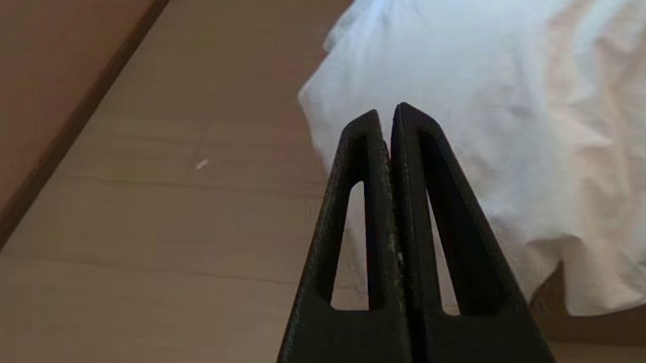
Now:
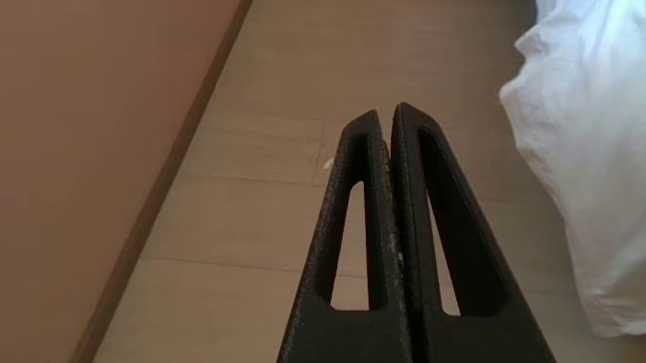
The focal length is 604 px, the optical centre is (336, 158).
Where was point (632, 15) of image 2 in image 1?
[382, 15]
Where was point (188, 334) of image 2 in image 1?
[27, 331]
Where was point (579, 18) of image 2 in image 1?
[354, 19]
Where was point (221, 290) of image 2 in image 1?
[68, 288]
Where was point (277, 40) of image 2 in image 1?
[181, 44]
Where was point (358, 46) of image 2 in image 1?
[259, 49]
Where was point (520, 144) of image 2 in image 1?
[315, 143]
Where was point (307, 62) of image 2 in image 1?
[205, 65]
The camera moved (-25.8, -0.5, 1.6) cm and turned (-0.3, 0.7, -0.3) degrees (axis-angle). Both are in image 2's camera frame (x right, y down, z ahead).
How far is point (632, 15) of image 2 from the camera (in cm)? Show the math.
Match in image 1: (382, 15)
Lens distortion: small
Corrected for the turn = (382, 15) rotated by (0.3, -0.7, 0.3) degrees = (375, 12)
Shift in x = 375 - 632 = -257 px
Pixels from centre = 375 - 336 = 39 px
Depth = (focal length · move right - pixels from centre · move ahead) / shift = (604 · (-25.8) - 39 · 1.6) / (-257) = (-15583.2 - 62.4) / (-257) = -15645.6 / (-257) = 60.9 cm
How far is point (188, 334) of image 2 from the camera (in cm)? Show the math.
Match in image 1: (27, 331)
Lens distortion: small
Corrected for the turn = (27, 331) rotated by (0.3, -0.7, 0.3) degrees = (17, 327)
Shift in x = 17 - 188 = -171 px
Pixels from centre = 17 - 336 = -319 px
Depth = (focal length · move right - pixels from centre · move ahead) / shift = (604 · (-25.8) - (-319) · 1.6) / (-171) = (-15583.2 - (-510.4)) / (-171) = -15072.8 / (-171) = 88.1 cm
